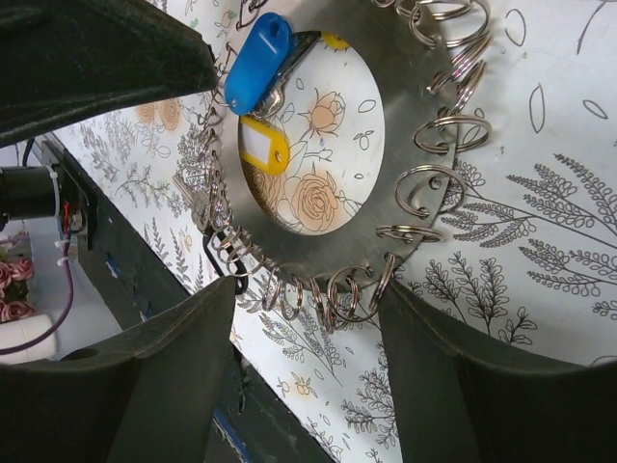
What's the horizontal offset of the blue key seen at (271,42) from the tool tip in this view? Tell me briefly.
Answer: 0.015m left, more or less.
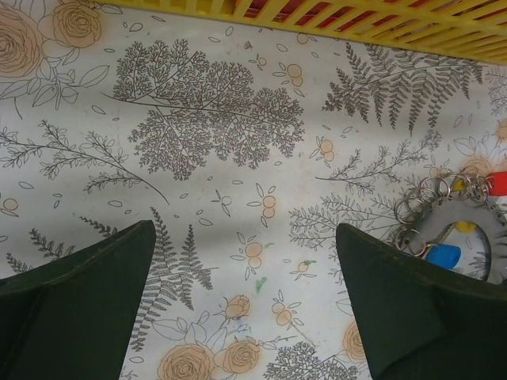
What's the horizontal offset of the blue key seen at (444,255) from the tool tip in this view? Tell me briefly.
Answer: 0.168m right, more or less.
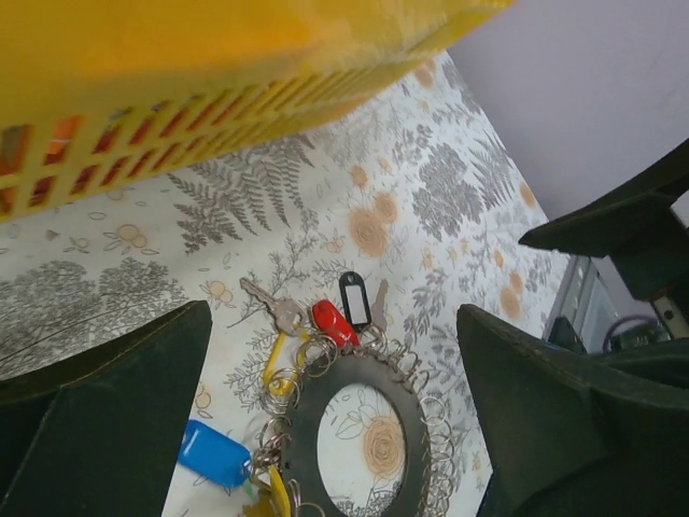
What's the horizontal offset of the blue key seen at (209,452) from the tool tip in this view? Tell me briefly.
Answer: 0.066m left, more or less.
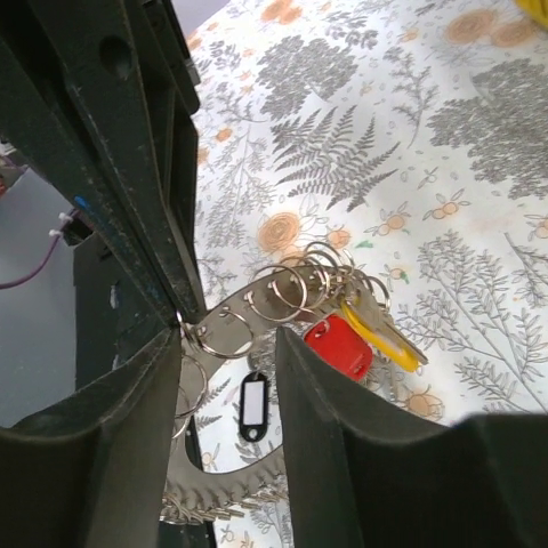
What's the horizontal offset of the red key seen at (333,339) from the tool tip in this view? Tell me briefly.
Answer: 0.044m right, more or less.
